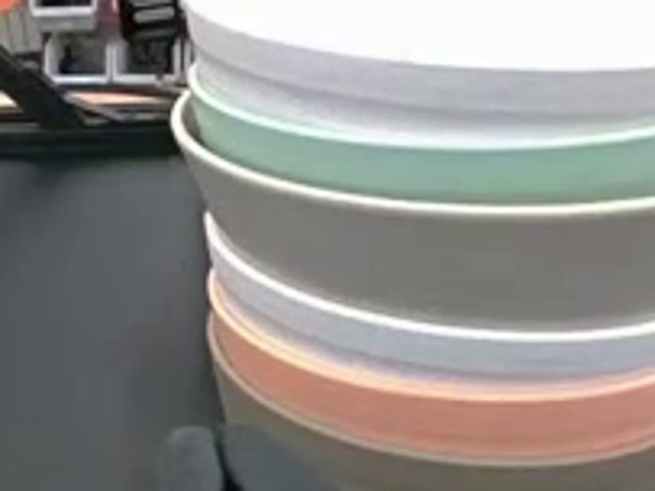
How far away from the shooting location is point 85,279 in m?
0.540

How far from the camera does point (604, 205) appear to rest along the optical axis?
0.792 feet

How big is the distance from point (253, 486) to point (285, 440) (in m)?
0.205

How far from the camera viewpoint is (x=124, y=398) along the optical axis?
432mm

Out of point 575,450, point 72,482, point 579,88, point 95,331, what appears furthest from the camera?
point 95,331

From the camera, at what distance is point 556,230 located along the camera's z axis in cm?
24.1

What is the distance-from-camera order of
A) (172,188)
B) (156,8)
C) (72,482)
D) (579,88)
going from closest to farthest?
(579,88) < (72,482) < (156,8) < (172,188)

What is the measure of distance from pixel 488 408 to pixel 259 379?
6.1cm

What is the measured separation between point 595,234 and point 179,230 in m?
0.390

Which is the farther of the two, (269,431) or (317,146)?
(269,431)

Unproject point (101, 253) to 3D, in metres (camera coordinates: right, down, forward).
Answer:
(-0.126, 0.004, 0.572)

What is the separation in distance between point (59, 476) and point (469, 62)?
0.233 m

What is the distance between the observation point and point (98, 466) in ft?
1.266

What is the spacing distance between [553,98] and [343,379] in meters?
0.084

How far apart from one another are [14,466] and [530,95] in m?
0.247

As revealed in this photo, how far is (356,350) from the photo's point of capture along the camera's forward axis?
267 millimetres

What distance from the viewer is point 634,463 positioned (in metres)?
0.285

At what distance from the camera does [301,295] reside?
26.8cm

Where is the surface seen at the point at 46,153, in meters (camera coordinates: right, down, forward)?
(-0.202, -0.067, 0.734)

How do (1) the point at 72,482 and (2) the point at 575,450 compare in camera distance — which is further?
(1) the point at 72,482

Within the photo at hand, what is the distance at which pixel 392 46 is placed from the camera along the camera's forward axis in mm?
241

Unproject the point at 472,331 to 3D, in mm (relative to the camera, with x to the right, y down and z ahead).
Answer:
(33, 20, 258)
